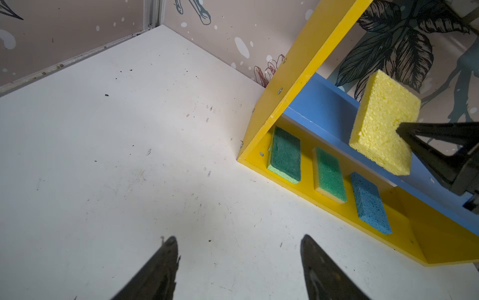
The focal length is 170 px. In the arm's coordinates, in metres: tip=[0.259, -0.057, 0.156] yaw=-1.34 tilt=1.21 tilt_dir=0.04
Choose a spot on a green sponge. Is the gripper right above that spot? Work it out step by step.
Green sponge: at (285, 148)
Where the gripper would land: (183, 270)
Error right in the image ≈ 0.168 m
Error up in the image ≈ 0.206 m
Image right, in the arm's axes = (cos(yaw), sin(yaw)) = (cos(-1.34), sin(-1.34)) = (0.229, -0.973)
Image up, in the arm's axes = (-sin(yaw), cos(yaw)) = (0.973, 0.229)
Move = error right × image right + error up × image up = 0.168 × (0.229, -0.973) + 0.206 × (0.973, 0.229) = (0.239, -0.116) m
New position = tip + move = (0.259, -0.057) + (0.239, -0.116) = (0.498, -0.173) m
Distance to move = √(0.239² + (-0.116)²) = 0.266 m
Lined up (within 0.02 m)? 0.266 ≥ 0.02, so no
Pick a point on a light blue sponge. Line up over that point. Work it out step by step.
Light blue sponge: at (371, 213)
Where the gripper would land: (183, 270)
Error right in the image ≈ 0.385 m
Error up in the image ≈ 0.109 m
Image right, in the arm's axes = (cos(yaw), sin(yaw)) = (cos(-1.34), sin(-1.34)) = (0.229, -0.973)
Image up, in the arm's axes = (-sin(yaw), cos(yaw)) = (0.973, 0.229)
Move = error right × image right + error up × image up = 0.385 × (0.229, -0.973) + 0.109 × (0.973, 0.229) = (0.194, -0.350) m
New position = tip + move = (0.259, -0.057) + (0.194, -0.350) = (0.453, -0.407) m
Distance to move = √(0.194² + (-0.350)²) = 0.400 m
Lined up before moving (within 0.02 m)? 0.400 ≥ 0.02, so no
